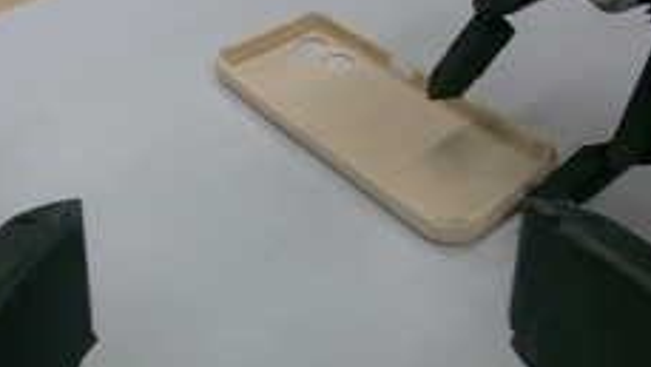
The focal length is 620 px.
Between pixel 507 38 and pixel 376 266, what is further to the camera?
pixel 507 38

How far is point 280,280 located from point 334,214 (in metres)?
0.043

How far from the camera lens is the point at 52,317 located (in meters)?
0.081

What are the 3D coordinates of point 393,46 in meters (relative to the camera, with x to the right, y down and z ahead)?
(0.039, -0.080, 0.371)

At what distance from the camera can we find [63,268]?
0.279 feet

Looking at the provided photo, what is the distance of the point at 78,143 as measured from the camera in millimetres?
290

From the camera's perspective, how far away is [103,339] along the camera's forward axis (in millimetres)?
214

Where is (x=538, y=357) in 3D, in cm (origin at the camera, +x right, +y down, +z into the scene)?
(3.2, 2.6, 9.7)

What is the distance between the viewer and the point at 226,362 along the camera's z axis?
0.213 metres

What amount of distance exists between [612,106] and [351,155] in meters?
0.146

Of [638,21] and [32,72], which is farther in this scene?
[638,21]

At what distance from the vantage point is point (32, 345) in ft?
0.246

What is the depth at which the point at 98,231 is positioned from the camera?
25.1 centimetres

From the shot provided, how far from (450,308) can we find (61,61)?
252 mm

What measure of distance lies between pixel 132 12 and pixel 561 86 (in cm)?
25.8

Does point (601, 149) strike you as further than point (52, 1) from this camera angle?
No

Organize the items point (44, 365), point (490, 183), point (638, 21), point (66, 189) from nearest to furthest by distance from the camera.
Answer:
point (44, 365)
point (66, 189)
point (490, 183)
point (638, 21)

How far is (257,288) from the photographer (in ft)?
0.778

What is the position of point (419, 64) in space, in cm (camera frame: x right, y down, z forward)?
(5.2, -6.7, 35.9)

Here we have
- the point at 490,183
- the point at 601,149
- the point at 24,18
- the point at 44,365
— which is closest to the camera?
the point at 44,365

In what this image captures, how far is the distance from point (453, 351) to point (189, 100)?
0.597 ft

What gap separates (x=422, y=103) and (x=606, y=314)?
25.5 cm

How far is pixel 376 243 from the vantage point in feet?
0.850
